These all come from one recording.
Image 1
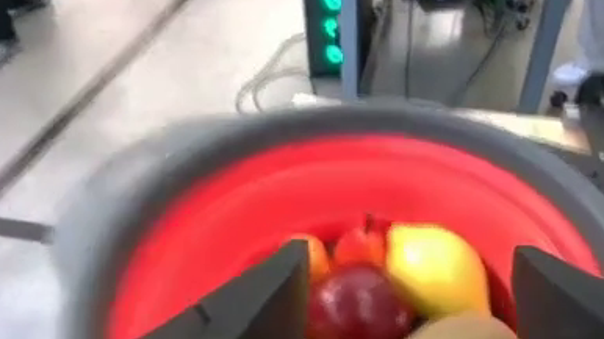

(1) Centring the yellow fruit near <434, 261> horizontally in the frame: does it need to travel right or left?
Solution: left
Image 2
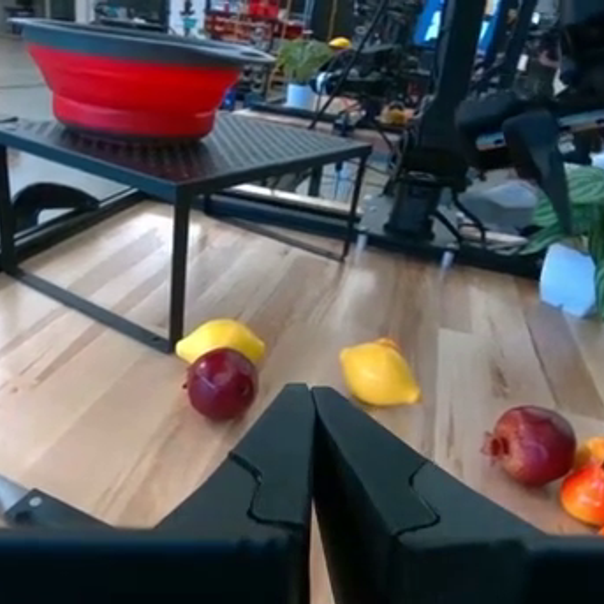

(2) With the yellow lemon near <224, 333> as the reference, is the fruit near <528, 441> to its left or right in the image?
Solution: right
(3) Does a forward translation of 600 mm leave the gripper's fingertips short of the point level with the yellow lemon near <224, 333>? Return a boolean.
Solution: false
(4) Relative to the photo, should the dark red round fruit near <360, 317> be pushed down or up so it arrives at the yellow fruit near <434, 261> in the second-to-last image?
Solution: up
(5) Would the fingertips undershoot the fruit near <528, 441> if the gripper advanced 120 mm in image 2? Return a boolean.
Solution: true
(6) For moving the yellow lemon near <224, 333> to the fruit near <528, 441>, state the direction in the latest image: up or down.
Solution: down
